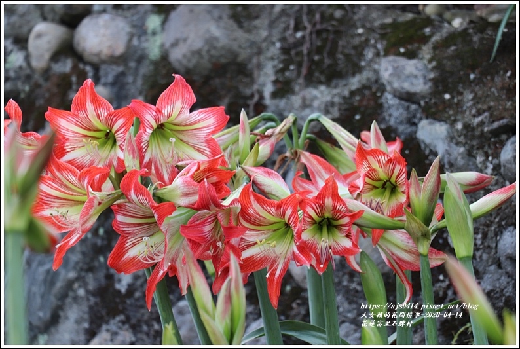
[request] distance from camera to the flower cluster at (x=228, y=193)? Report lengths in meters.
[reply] 1.169
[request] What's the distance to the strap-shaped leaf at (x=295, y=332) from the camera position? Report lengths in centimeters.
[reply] 127.0
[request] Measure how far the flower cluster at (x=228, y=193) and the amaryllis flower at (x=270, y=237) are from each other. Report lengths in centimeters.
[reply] 9.9
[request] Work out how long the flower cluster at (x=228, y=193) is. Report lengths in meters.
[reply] 0.742
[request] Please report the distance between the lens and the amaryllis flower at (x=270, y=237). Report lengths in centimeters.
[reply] 120.6
